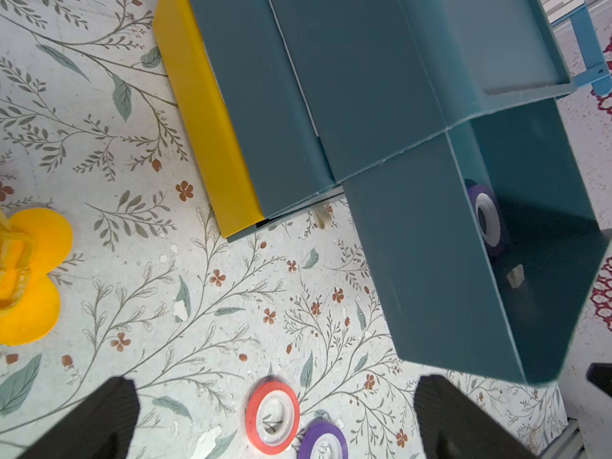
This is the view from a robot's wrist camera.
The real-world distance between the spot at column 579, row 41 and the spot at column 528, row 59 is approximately 20 inches.
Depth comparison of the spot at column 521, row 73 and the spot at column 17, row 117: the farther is the spot at column 17, row 117.
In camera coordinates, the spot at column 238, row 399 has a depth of 10 inches.
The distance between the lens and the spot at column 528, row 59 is 7 inches.
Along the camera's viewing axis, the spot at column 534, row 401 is 23 inches out.
